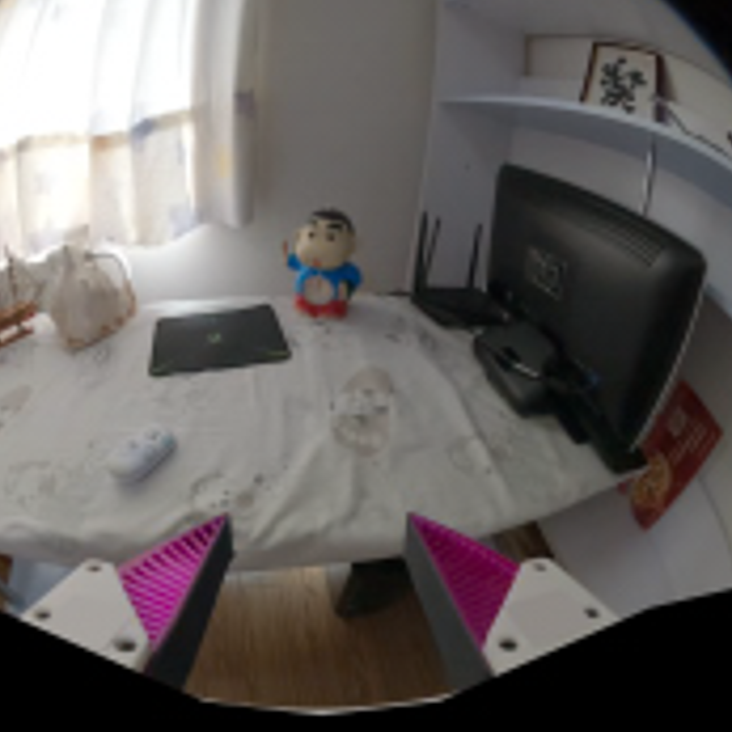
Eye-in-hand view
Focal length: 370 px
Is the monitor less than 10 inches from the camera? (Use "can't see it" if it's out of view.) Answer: No.
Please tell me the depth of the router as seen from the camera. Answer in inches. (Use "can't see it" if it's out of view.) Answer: 33.7 inches.
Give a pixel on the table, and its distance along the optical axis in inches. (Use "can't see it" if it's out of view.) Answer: [40, 501], 11.9 inches
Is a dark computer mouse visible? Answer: No.
